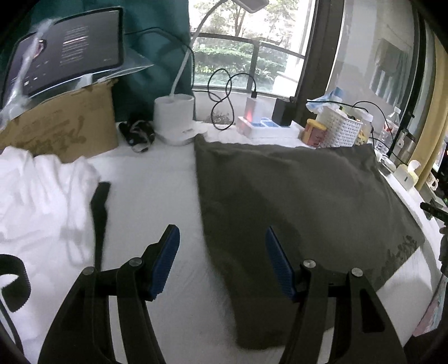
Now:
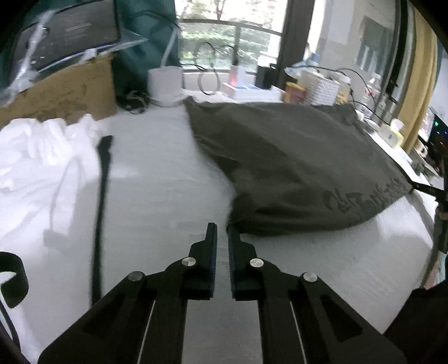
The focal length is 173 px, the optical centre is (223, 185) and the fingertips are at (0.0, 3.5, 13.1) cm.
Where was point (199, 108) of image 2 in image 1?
[208, 152]
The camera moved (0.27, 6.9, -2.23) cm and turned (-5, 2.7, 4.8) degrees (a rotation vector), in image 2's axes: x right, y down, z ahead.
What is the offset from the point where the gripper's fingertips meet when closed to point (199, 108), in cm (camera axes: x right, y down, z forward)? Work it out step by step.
Match in image 1: (208, 152)
Lens distortion: too large to triangulate
Depth ≈ 29.9 cm
Right of the camera ≈ -4.5 cm
Down from the camera ≈ -14.5 cm
Offset = (right, down, depth) - fingertips = (-4.5, -14.5, 29.9) - (0.0, 3.5, 13.1) = (-4.5, -18.0, 16.8) cm
Between the fingers? no
